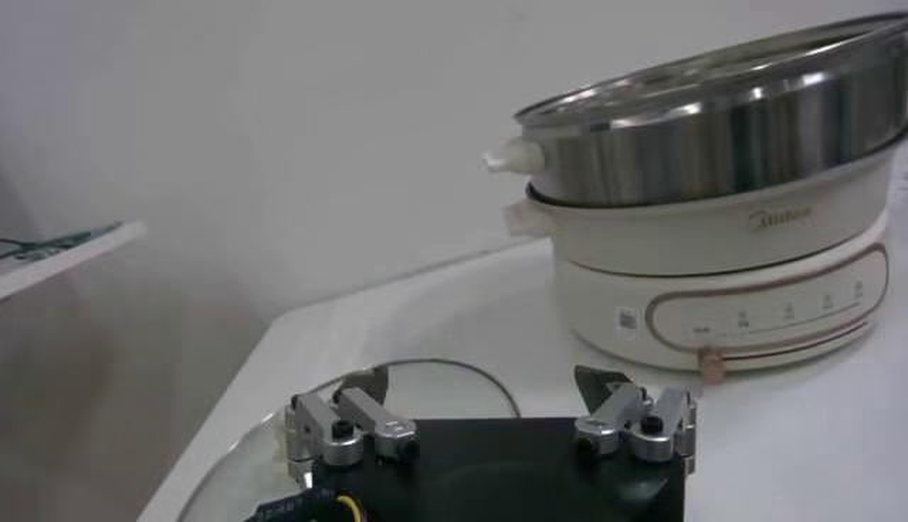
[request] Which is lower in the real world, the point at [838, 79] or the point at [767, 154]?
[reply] the point at [767, 154]
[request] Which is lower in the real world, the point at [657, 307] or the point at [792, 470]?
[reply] the point at [792, 470]
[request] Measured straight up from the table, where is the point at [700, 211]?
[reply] 14.0cm
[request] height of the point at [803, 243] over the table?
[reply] 10.2cm
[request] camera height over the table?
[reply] 25.3cm
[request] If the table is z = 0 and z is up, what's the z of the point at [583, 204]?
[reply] 14.8cm
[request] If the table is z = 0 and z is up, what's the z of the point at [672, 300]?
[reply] 7.3cm
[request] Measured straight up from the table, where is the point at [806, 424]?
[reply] 0.0cm
